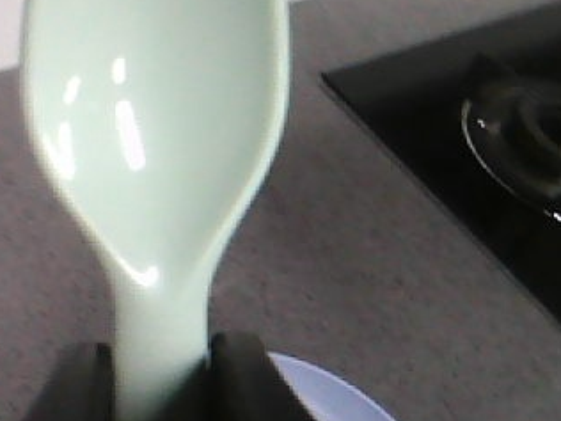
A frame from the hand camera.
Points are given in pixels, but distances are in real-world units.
Going straight from the spot at pixel (61, 45) to the spot at pixel (210, 409) covers 5.8 centimeters.
A straight line from the spot at pixel (425, 178) to the spot at pixel (277, 262) would be 16.8 centimeters long.
The z-distance from the camera to the spot at pixel (79, 23) is 13.1 centimeters.
Between the spot at pixel (277, 262) and the spot at pixel (210, 409), the one lying at greater depth is the spot at pixel (277, 262).
In terms of distance to the camera, between the spot at pixel (61, 45) and the spot at pixel (556, 315) the larger belongs to the spot at pixel (556, 315).
